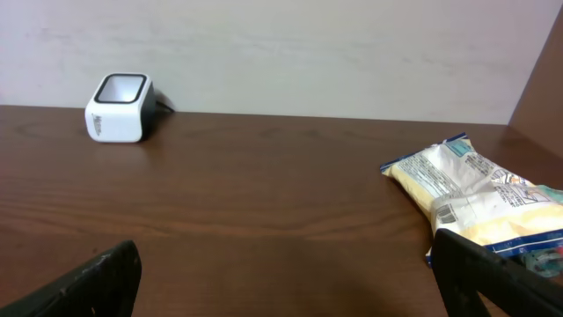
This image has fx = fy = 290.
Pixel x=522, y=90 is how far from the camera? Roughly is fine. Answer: ~61 cm.
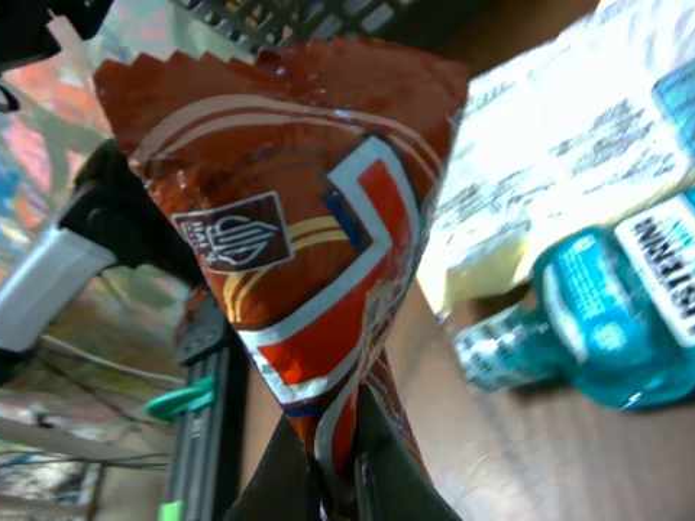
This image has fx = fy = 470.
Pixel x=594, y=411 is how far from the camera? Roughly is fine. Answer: ~20 cm.
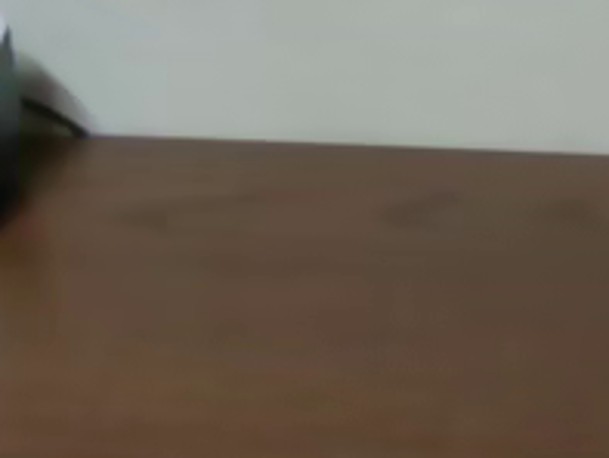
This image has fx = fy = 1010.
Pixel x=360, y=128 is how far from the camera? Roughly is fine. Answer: ~62 cm.
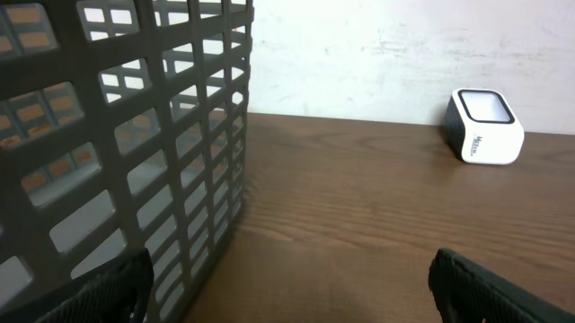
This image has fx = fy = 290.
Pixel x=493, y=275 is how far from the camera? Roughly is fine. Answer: ~7 cm.
